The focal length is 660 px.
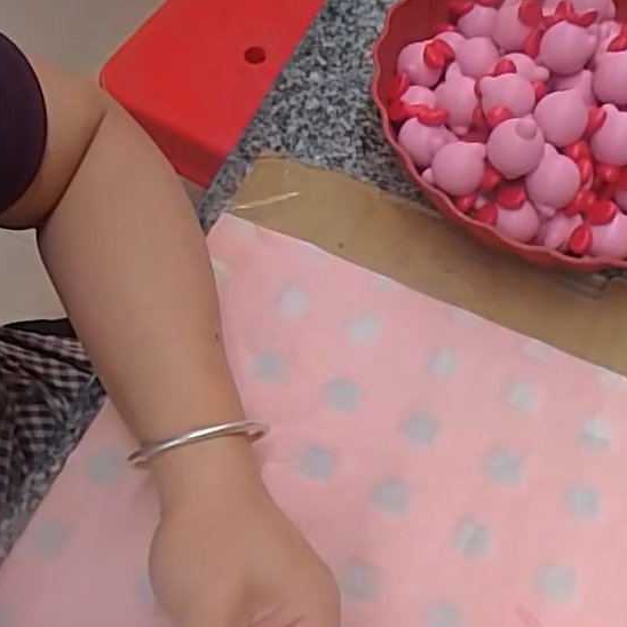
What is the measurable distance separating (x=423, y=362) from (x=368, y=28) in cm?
25.0

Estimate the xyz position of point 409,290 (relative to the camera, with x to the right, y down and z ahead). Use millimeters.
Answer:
(56, -14, 376)

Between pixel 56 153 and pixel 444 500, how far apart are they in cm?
24.7

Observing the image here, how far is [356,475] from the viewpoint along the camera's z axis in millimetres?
334

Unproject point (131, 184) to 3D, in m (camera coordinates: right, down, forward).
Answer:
(-0.086, -0.061, 0.321)

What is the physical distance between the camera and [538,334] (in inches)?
14.36

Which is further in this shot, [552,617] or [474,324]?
[474,324]

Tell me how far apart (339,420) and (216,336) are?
3.15 inches

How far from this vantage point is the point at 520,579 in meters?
0.318

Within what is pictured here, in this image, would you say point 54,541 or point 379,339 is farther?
point 379,339

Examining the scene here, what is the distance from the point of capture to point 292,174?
0.407 metres

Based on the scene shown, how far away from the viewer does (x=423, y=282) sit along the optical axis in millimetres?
379

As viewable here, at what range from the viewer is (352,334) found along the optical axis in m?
0.362

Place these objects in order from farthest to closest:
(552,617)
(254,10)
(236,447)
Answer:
(254,10)
(552,617)
(236,447)

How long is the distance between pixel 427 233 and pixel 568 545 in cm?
18.8

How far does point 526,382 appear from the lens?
35.4cm

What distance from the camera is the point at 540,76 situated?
37.0 cm

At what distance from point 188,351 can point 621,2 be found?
0.372m

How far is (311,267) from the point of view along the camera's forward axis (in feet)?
1.242

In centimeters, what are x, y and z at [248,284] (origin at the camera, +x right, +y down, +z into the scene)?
(-3.6, -1.6, 37.3)

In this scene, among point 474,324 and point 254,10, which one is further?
point 254,10

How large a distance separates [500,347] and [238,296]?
0.149m

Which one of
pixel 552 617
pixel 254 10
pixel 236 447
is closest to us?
pixel 236 447
